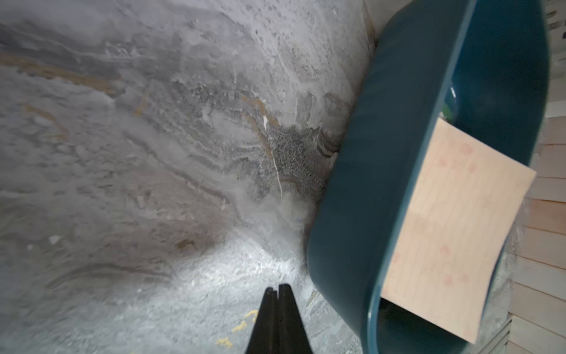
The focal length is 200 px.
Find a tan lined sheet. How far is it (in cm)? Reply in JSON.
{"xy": [472, 185], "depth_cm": 15.1}
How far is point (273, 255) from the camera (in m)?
0.14
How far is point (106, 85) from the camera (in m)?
0.09
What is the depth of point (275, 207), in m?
0.13
